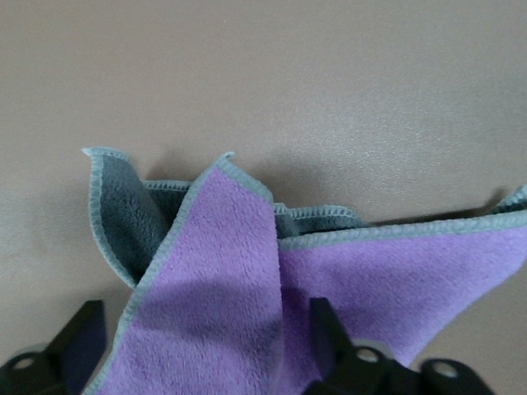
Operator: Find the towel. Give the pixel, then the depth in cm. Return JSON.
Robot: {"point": [238, 302], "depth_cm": 14.8}
